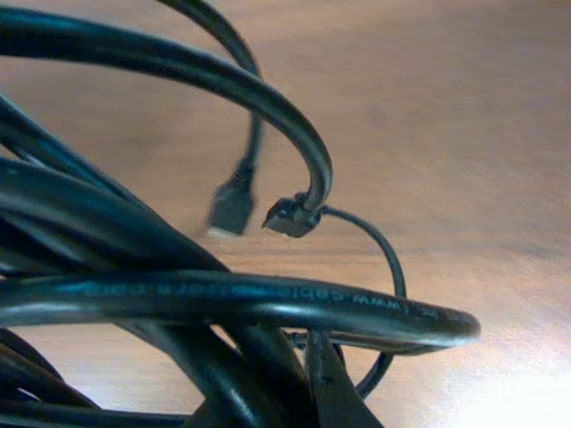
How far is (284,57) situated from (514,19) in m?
0.249

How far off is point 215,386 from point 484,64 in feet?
1.458

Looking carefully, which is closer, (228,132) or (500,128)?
(500,128)

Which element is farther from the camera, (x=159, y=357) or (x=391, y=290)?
(x=159, y=357)

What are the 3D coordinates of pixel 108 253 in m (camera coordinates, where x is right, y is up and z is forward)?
(-0.028, -0.006, 0.061)

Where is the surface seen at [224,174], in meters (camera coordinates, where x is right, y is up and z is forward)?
(-0.068, 0.044, 0.431)

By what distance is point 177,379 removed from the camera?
15.72 inches

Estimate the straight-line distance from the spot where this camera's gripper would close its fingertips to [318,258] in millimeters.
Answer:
303

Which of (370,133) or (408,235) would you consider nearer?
(408,235)

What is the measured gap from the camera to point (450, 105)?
0.401 metres

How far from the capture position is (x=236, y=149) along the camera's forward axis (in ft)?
1.426

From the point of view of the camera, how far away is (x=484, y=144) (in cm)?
38.7

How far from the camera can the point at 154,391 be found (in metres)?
0.402

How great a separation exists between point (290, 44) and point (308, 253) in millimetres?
243

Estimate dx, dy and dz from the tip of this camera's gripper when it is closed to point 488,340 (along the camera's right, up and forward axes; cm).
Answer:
(18.8, -8.3, 26.0)

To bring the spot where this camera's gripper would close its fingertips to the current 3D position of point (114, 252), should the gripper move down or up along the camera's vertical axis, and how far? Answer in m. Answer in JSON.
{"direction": "up", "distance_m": 0.028}

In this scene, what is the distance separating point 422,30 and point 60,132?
449 mm

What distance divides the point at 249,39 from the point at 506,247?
1.185 ft

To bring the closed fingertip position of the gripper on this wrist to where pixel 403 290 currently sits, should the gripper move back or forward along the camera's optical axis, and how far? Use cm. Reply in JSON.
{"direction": "forward", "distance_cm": 28.0}

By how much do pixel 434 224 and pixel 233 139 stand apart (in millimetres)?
234

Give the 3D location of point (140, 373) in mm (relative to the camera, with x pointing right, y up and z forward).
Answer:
(-153, -169, 408)

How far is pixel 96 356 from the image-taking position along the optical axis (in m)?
0.420

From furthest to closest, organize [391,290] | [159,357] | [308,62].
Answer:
1. [308,62]
2. [159,357]
3. [391,290]

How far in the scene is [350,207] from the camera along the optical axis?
1.312 feet

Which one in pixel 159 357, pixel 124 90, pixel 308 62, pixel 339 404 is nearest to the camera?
pixel 339 404

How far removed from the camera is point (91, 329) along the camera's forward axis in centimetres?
42.5

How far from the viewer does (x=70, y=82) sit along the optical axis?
0.493 m
